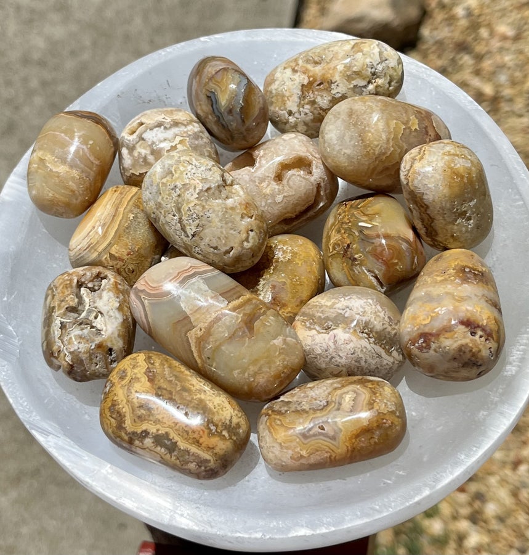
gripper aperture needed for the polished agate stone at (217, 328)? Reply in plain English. It measures about 2.2 cm.
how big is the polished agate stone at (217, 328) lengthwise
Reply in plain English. It comes to about 4.2 cm.
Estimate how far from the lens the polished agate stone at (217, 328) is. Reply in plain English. It's about 20.9 cm away.
